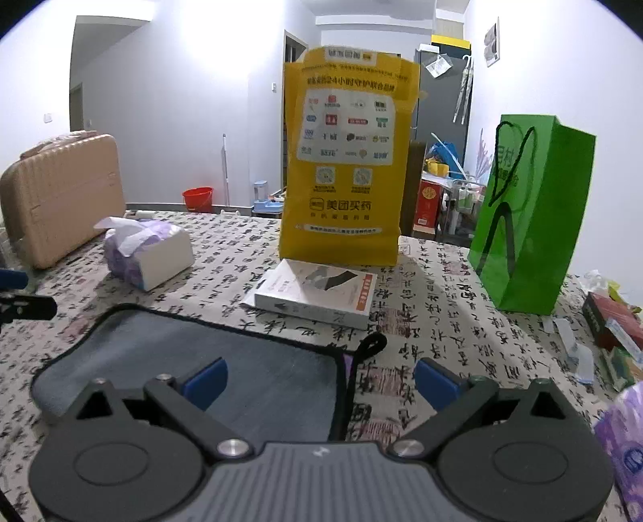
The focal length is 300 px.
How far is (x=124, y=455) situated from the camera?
0.146 feet

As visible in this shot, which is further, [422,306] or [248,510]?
[422,306]

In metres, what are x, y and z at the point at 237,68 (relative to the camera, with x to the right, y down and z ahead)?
(-0.780, -2.023, 2.089)

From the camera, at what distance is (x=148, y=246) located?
1.155ft

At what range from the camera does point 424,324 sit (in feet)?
1.091

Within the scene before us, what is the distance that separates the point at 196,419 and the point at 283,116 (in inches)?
144.50

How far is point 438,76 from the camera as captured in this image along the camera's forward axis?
2.085 metres

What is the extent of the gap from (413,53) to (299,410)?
473.5cm

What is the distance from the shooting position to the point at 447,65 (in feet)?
6.528

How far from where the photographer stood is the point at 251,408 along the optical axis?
0.211 m

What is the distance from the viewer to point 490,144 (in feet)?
5.396

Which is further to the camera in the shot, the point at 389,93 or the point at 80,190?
the point at 80,190

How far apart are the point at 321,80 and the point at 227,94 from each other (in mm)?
2656

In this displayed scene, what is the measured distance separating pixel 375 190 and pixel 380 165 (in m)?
0.034

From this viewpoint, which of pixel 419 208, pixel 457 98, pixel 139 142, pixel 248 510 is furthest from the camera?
pixel 139 142

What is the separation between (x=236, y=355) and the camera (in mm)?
263

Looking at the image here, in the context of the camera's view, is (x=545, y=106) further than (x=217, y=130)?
No

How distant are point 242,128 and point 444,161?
180.4 centimetres

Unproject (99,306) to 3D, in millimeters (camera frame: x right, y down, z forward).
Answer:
(-314, 23, 334)

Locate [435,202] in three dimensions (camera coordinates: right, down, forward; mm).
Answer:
(698, -542, 1715)

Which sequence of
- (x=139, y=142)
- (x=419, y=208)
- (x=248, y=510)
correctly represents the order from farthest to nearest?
(x=139, y=142), (x=419, y=208), (x=248, y=510)

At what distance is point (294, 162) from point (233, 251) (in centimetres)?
19.5

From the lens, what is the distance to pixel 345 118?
30.5 cm
